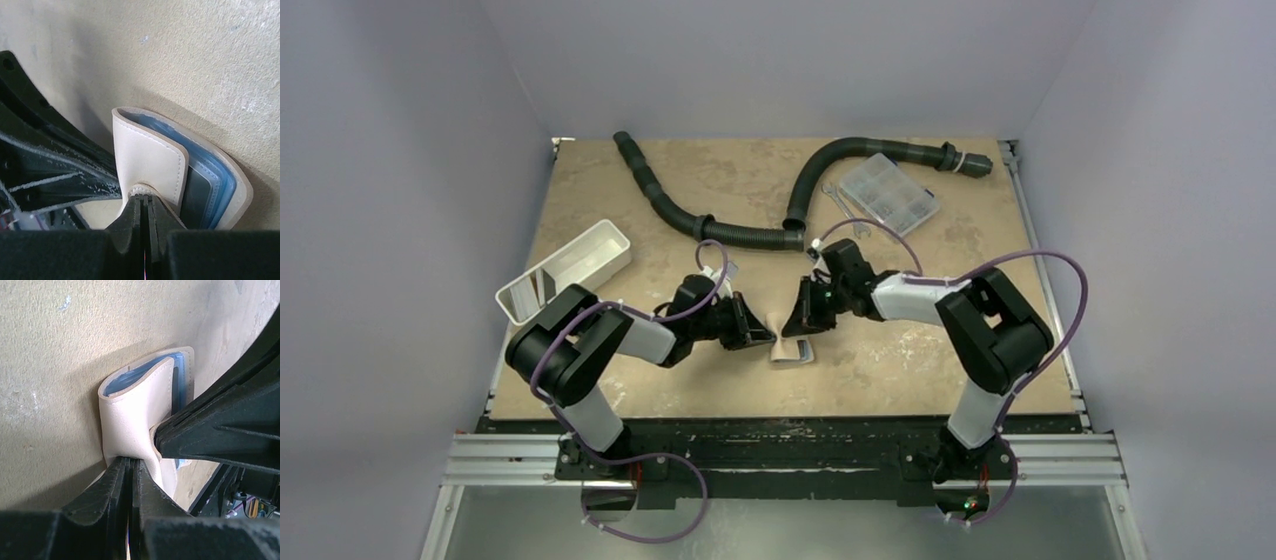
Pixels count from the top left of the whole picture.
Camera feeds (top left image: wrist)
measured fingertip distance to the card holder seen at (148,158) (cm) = 2.3
